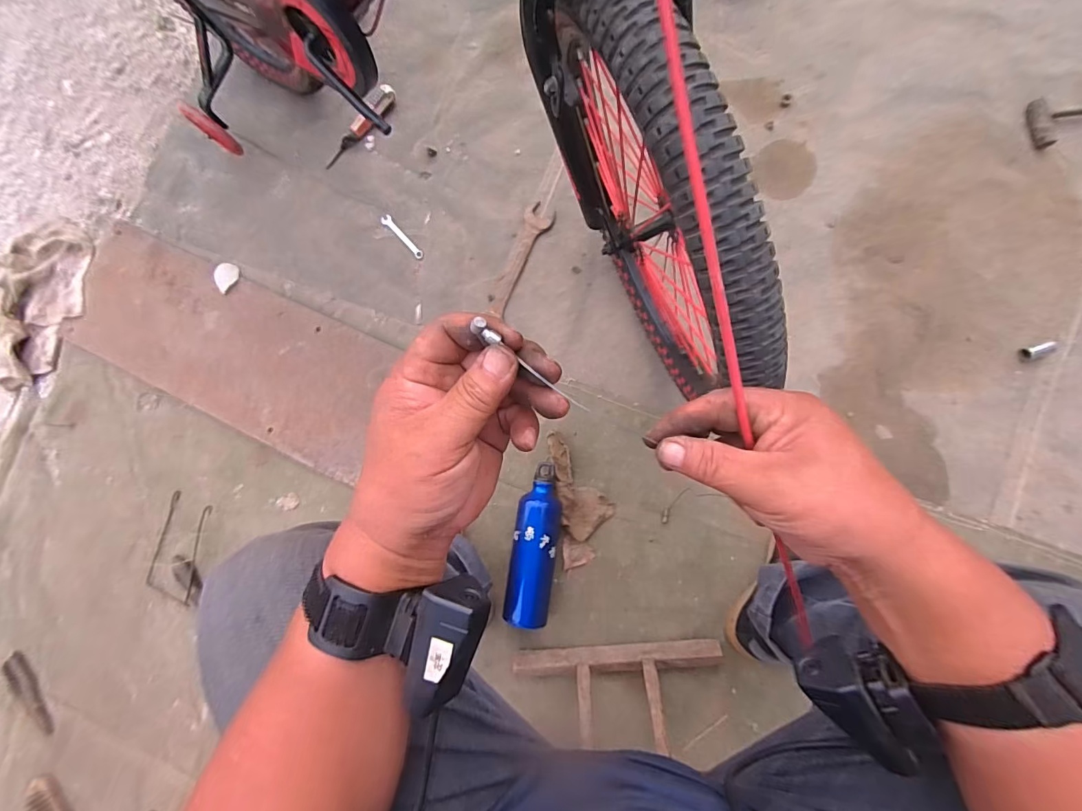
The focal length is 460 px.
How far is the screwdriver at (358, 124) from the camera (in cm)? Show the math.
Opposite edges: (391, 86), (327, 170)
Actual size parallel to the image plane ≈ 19.8 cm
Apparent size = √((391 − 327)² + (170 − 86)²) = 106 px
Distance from the camera = focal length × actual size / apparent size = 460 × 19.8 / 106 = 85.9 cm
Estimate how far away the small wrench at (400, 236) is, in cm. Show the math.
Opposite edges: (382, 215), (421, 260)
Actual size parallel to the image plane ≈ 10.9 cm
Apparent size = √((421 − 382)² + (260 − 215)²) = 60 px
Distance from the camera = focal length × actual size / apparent size = 460 × 10.9 / 60 = 83.6 cm
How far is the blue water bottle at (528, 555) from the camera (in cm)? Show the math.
Opposite edges: (546, 461), (522, 629)
Actual size parallel to the image plane ≈ 27.3 cm
Apparent size = √((546 − 522)² + (629 − 461)²) = 170 px
Distance from the camera = focal length × actual size / apparent size = 460 × 27.3 / 170 = 73.9 cm
